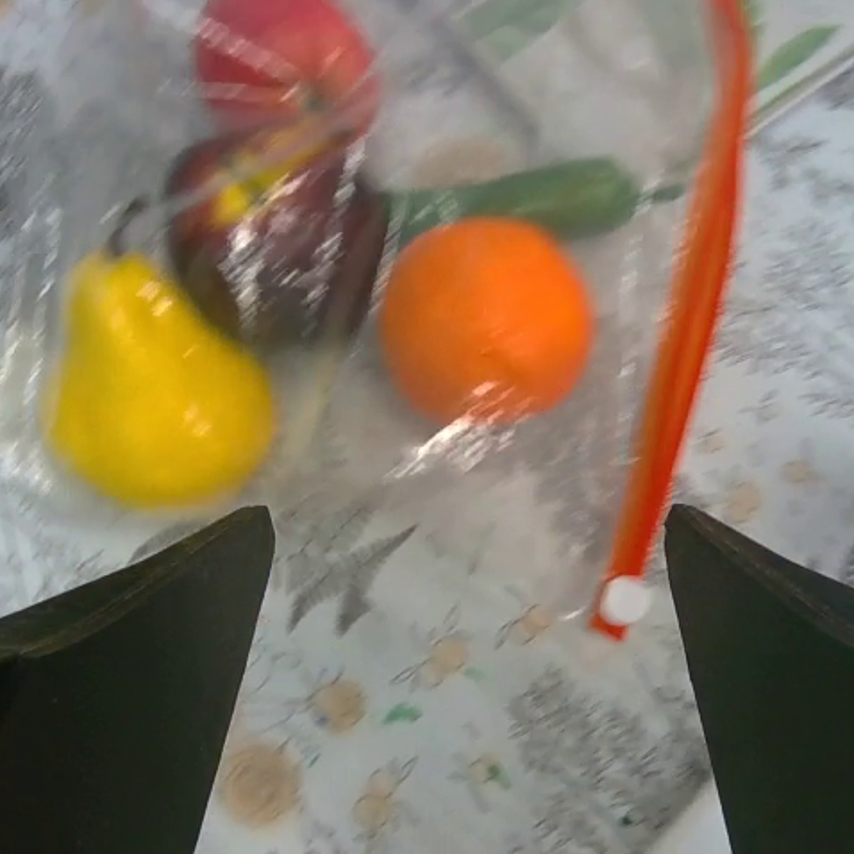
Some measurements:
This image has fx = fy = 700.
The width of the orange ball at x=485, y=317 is 7.3 centimetres.
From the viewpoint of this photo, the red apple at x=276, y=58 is 24.0 centimetres away.
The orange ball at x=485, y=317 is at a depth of 22.2 centimetres.
